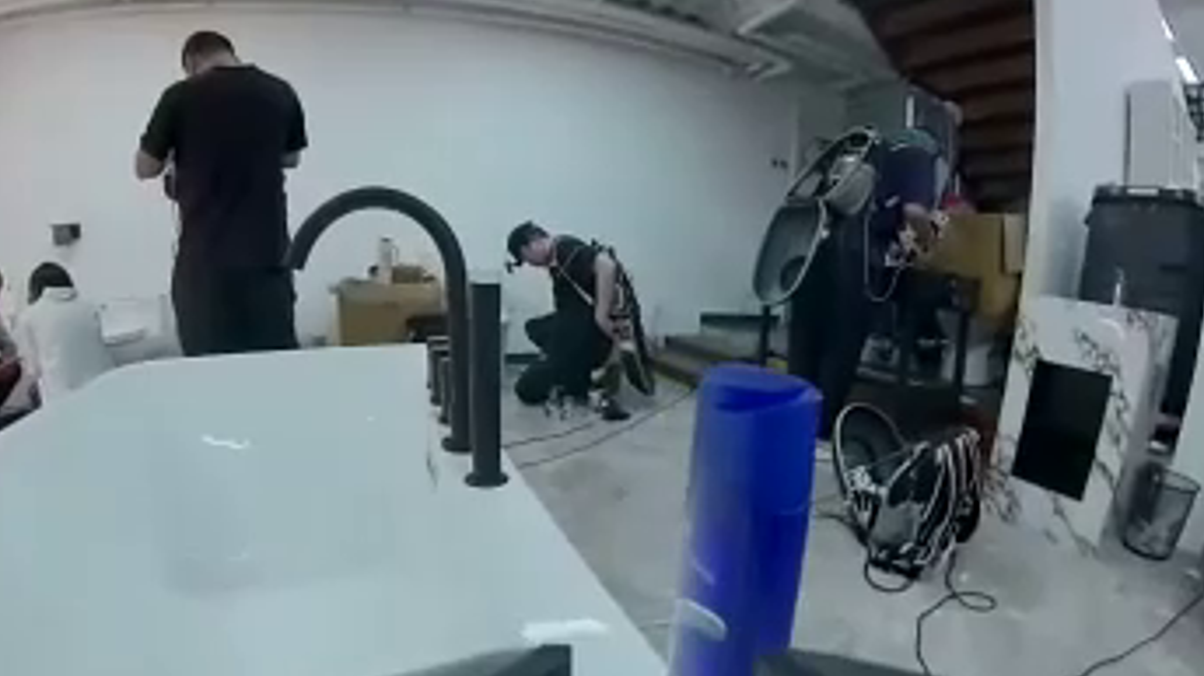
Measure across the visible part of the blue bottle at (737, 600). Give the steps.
Physical span: about 3.6 cm
Opposite edges: (679, 594), (794, 606)
Span in pixels = sqrt((794 - 679)^2 + (606 - 594)^2) = 116 px
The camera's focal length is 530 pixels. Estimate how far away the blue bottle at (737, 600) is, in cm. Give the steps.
Distance = focal length * physical span / span in pixels = 530 * 3.6 / 116 = 16.4 cm
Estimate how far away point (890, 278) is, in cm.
209.2
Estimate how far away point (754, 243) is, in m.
4.78
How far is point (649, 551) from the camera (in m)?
1.55
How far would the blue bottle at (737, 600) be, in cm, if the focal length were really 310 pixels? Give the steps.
Distance = focal length * physical span / span in pixels = 310 * 3.6 / 116 = 9.6 cm
